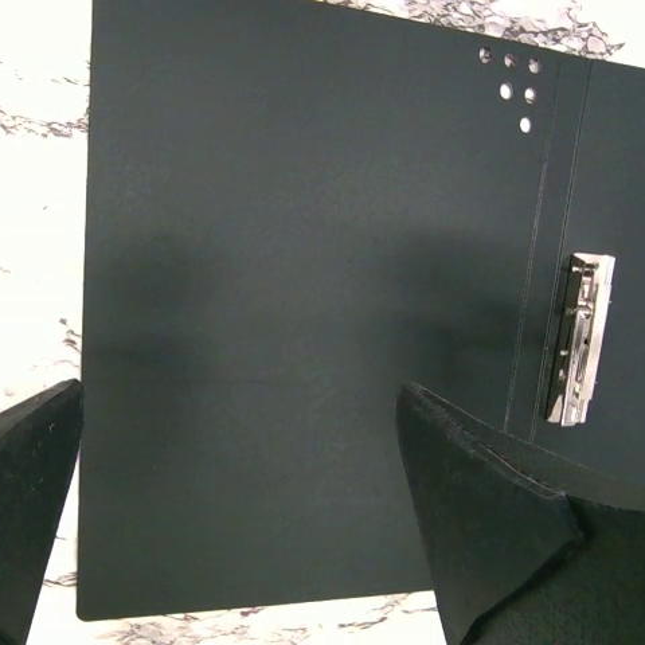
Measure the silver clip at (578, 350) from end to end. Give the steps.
True size ≈ 10.2 cm
Edge pixels: (567, 426), (594, 254)
Apparent size = √((594 - 567)² + (426 - 254)²) = 174 px
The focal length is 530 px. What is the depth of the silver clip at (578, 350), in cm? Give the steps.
Distance = focal length × true size / apparent size = 530 × 10.2 / 174 = 31.1 cm
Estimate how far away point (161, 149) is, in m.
0.238
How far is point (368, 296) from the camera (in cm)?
27.2
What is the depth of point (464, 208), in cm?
27.7
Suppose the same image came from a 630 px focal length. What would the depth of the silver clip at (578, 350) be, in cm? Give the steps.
Distance = focal length × true size / apparent size = 630 × 10.2 / 174 = 36.9 cm
